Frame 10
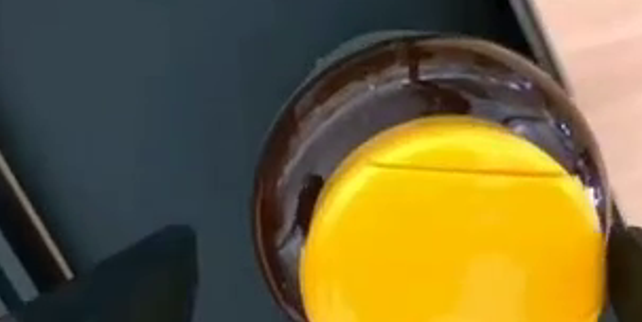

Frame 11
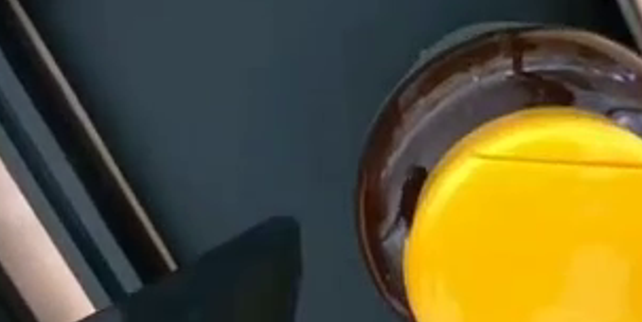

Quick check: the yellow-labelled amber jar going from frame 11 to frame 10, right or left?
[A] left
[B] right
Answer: [A]
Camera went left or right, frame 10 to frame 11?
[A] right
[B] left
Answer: [B]
